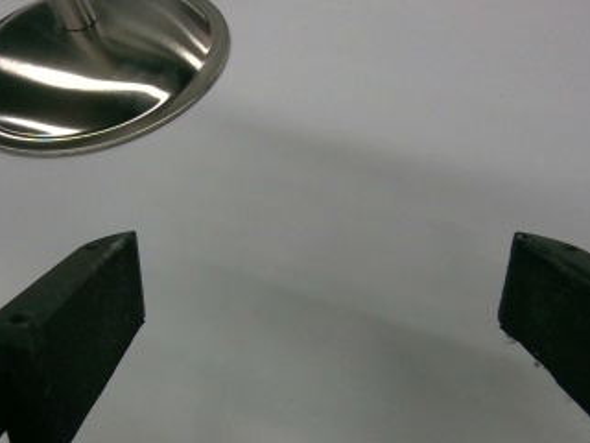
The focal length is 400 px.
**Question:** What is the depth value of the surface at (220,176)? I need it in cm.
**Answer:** 16.0 cm

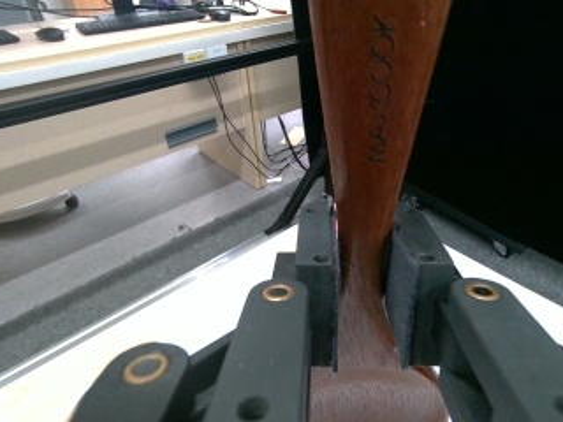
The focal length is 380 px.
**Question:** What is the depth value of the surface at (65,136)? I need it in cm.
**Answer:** 117.1 cm

